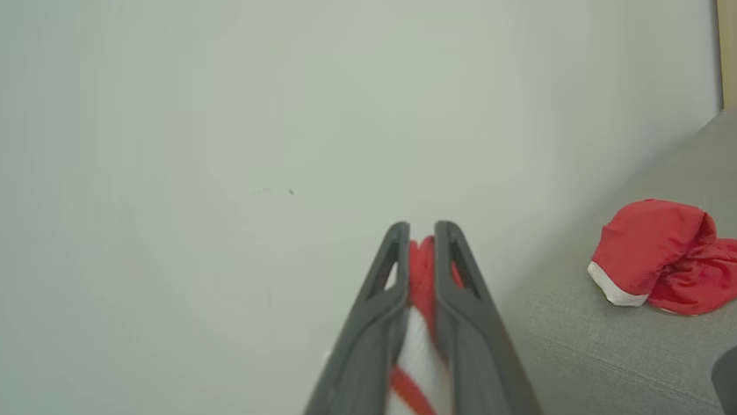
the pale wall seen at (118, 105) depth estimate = 488 mm
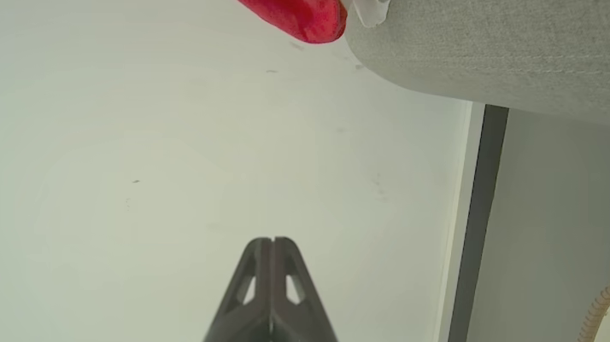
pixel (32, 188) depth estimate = 599 mm
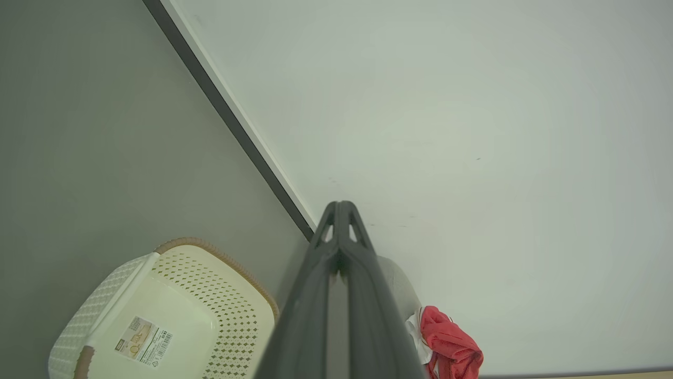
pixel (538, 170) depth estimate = 634 mm
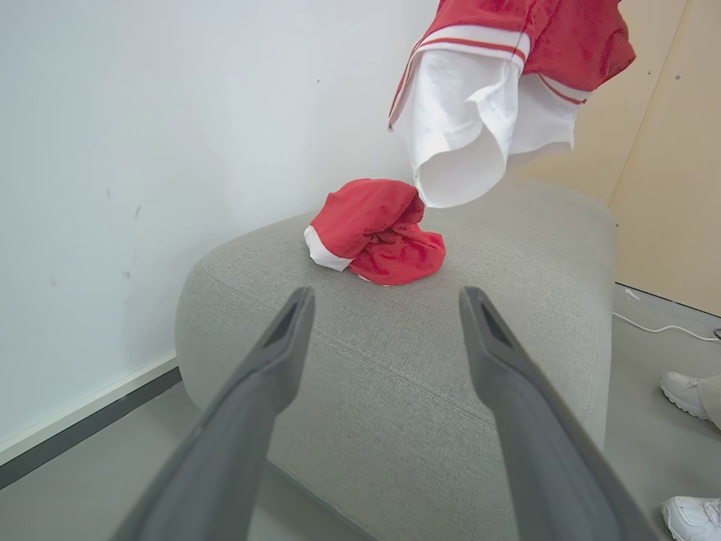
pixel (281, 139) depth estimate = 732 mm
